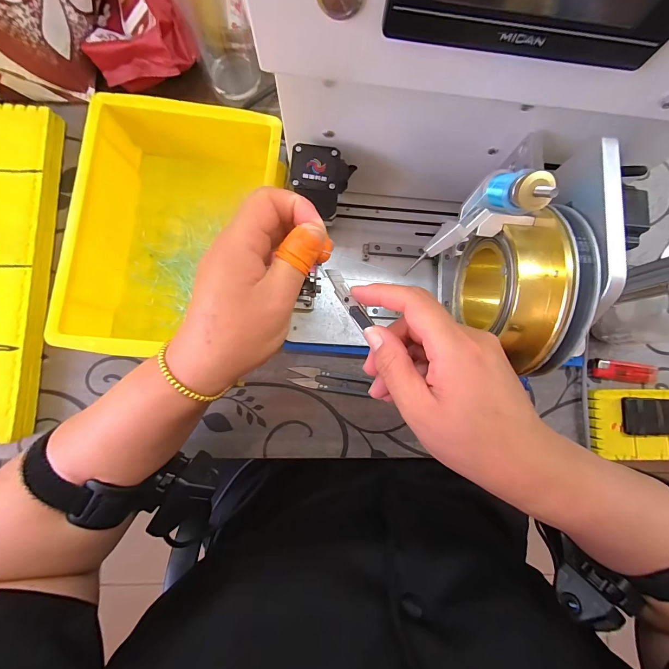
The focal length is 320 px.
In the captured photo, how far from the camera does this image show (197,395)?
0.201 metres

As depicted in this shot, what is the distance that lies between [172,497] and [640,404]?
0.478 m

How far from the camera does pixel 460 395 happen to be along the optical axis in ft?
0.543

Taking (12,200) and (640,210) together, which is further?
(12,200)

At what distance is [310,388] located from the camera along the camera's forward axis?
361 millimetres

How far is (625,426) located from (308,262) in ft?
1.350

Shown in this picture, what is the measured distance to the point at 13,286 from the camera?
0.340 metres

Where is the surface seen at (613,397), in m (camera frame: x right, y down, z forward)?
(0.327, 0.074, 0.361)

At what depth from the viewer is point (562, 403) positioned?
1.214 feet

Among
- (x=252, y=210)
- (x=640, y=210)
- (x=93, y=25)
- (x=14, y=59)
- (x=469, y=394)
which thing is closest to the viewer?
(x=469, y=394)

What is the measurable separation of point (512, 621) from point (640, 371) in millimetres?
336

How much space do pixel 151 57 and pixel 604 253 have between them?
45.0 cm

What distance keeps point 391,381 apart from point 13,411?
37.9 cm

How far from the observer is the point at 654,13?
133 millimetres

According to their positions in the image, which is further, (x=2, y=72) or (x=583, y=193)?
(x=2, y=72)

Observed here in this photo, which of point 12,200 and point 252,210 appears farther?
point 12,200

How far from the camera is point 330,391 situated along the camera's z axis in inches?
14.32

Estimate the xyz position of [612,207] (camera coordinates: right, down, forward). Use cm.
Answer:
(15.9, -7.2, 17.3)

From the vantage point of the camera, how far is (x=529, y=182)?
179 millimetres

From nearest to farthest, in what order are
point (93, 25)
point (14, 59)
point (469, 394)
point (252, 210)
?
point (469, 394), point (252, 210), point (14, 59), point (93, 25)

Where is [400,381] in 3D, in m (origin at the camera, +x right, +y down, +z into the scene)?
(0.040, 0.027, 0.188)

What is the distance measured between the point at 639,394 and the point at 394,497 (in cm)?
31.8

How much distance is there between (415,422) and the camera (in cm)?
18.3
